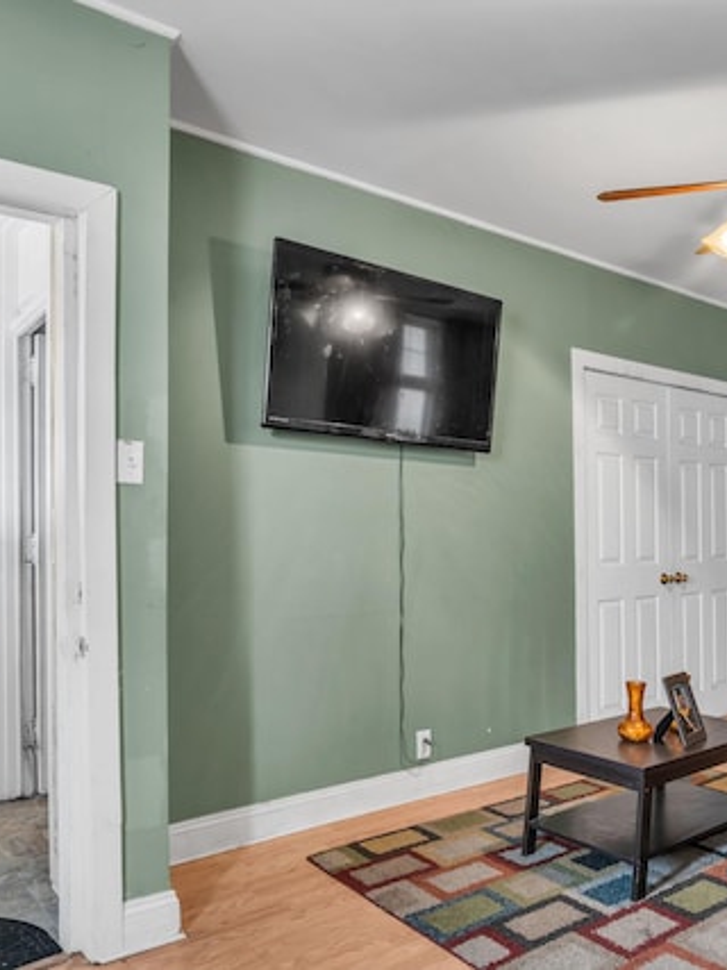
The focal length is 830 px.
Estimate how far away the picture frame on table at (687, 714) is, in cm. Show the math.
Edge pixels: (673, 673), (694, 745)
Real size: about 26.3 cm
Size in pixels = sqrt((694 - 673)^2 + (745 - 673)^2) = 75 px
Distance = focal length * real size / size in pixels = 830 * 26.3 / 75 = 291.1 cm
